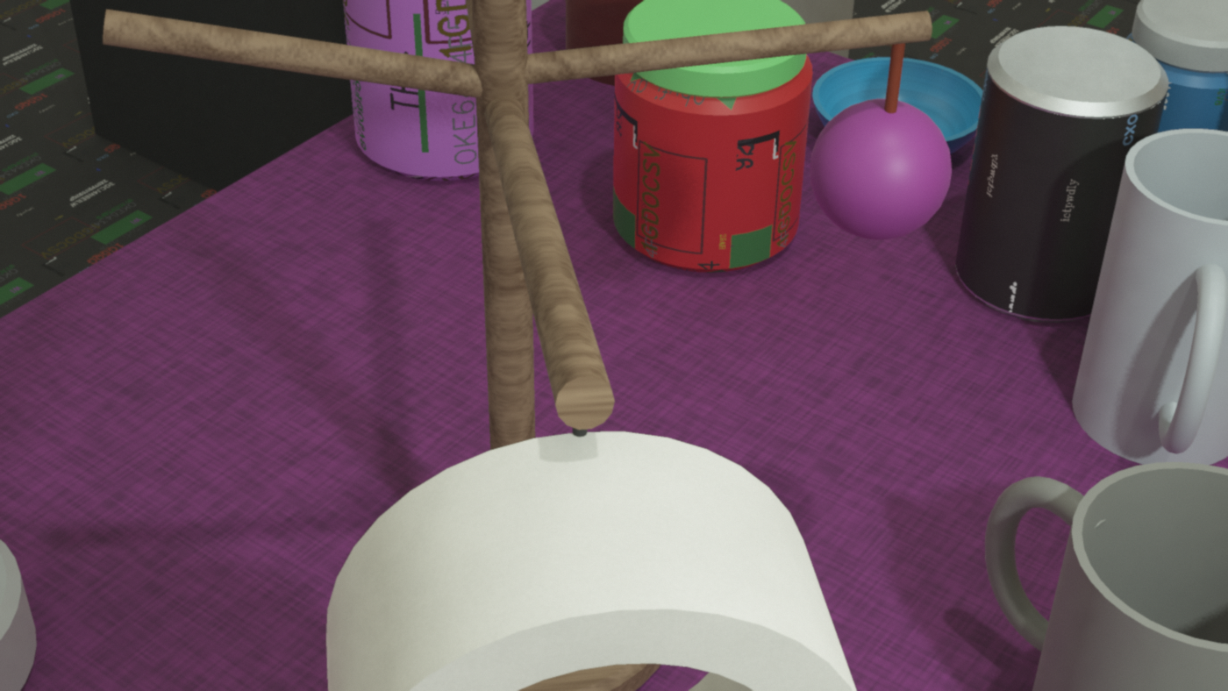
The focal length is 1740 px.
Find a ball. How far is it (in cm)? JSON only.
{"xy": [880, 169], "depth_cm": 51.1}
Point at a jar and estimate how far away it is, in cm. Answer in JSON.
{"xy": [710, 142], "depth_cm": 74.3}
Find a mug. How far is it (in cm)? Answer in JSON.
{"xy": [1143, 561], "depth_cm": 56.4}
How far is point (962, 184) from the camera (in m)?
0.853
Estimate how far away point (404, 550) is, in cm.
33.1
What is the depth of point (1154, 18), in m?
0.746
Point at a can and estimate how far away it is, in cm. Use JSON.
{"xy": [1053, 167], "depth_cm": 71.3}
